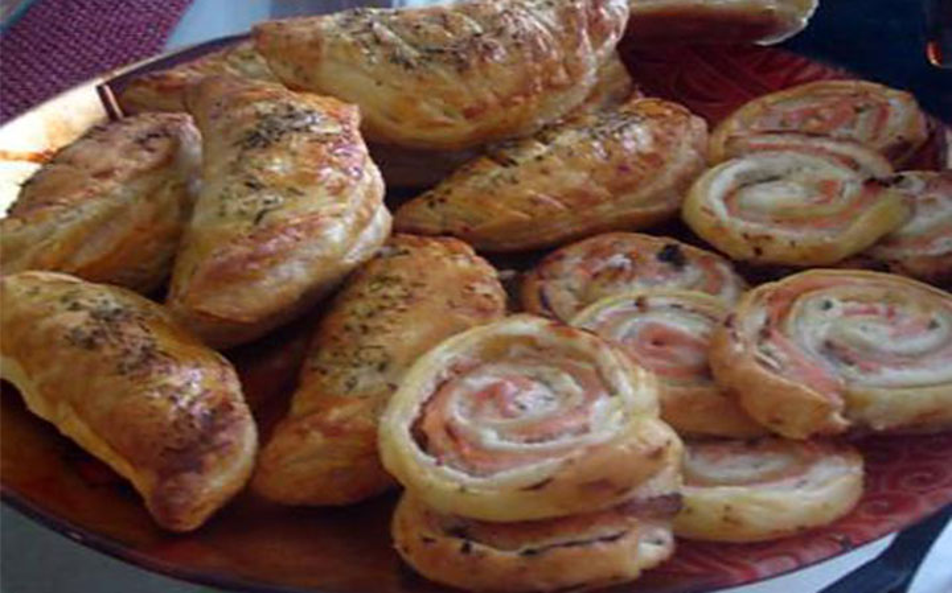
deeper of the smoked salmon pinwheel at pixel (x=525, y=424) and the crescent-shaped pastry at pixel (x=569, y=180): The crescent-shaped pastry.
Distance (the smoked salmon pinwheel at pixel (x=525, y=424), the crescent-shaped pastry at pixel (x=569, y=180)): 12.3 centimetres.
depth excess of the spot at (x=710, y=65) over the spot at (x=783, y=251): 11.8 centimetres.
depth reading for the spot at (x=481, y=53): 57.7 centimetres.
